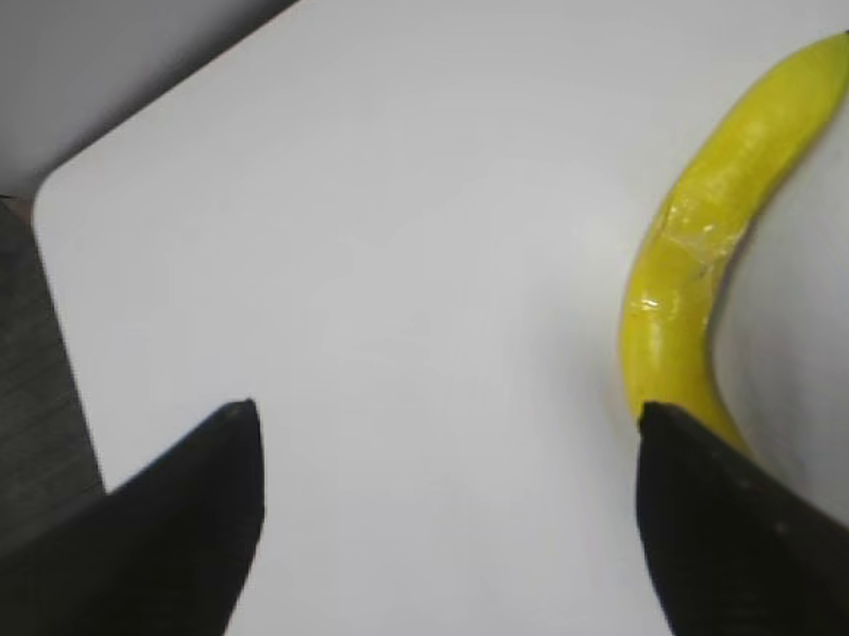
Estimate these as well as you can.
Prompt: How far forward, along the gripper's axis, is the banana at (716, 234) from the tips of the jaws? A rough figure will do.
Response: 14 centimeters

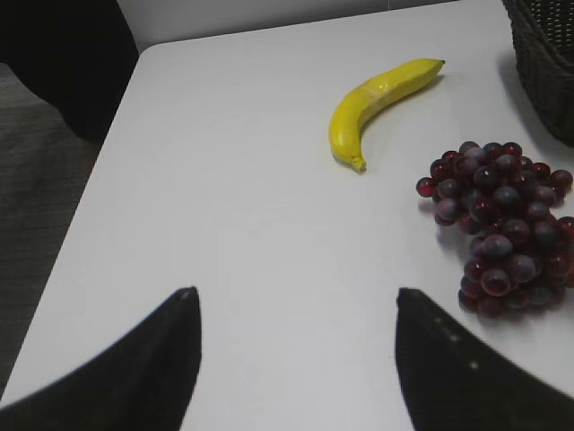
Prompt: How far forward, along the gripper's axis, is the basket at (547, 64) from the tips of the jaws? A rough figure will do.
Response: 29 centimeters

